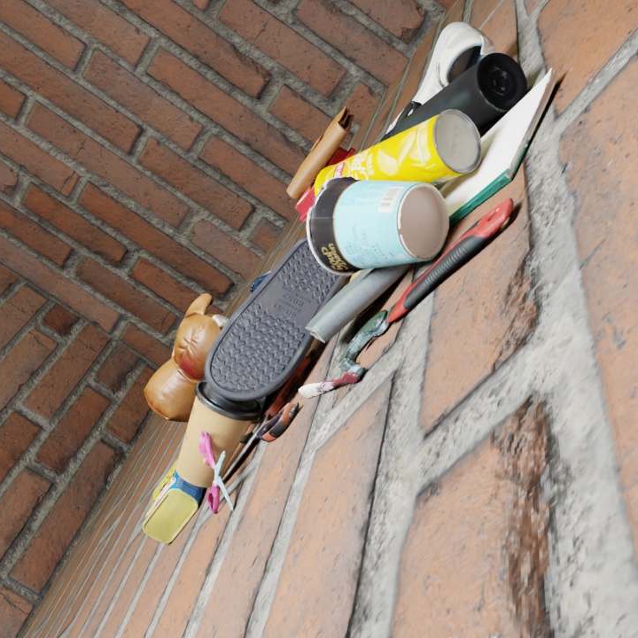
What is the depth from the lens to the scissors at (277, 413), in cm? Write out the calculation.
Edge pixels: (323, 344), (222, 476)
Physical size across the view ≈ 21.6 cm
Size in the image = √((323 - 222)² + (476 - 344)²) = 166 px
Focal length ≈ 810 px
Distance from the camera = focal length × physical size / size in the image = 810 × 21.6 / 166 = 105.4 cm
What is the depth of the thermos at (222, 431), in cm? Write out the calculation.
Edge pixels: (230, 399), (196, 485)
Physical size across the view ≈ 12.4 cm
Size in the image = √((230 - 196)² + (485 - 399)²) = 92 px
Distance from the camera = focal length × physical size / size in the image = 810 × 12.4 / 92 = 109.2 cm
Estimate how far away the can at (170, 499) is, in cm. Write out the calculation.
Edge pixels: (188, 482), (147, 535)
Physical size across the view ≈ 10.0 cm
Size in the image = √((188 - 147)² + (535 - 482)²) = 67 px
Distance from the camera = focal length × physical size / size in the image = 810 × 10.0 / 67 = 120.9 cm
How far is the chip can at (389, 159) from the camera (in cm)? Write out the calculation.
Edge pixels: (316, 194), (472, 120)
Physical size across the view ≈ 19.6 cm
Size in the image = √((472 - 316)² + (194 - 120)²) = 173 px
Distance from the camera = focal length × physical size / size in the image = 810 × 19.6 / 173 = 91.8 cm
